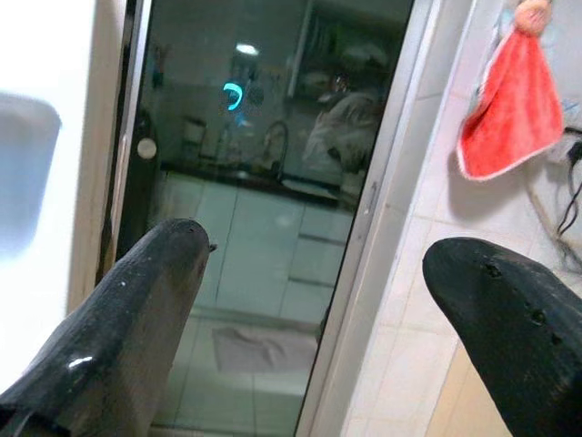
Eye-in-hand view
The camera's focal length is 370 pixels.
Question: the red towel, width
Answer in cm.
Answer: 16.1

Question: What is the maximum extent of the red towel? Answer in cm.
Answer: 23.9

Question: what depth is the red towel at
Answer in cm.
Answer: 69.6

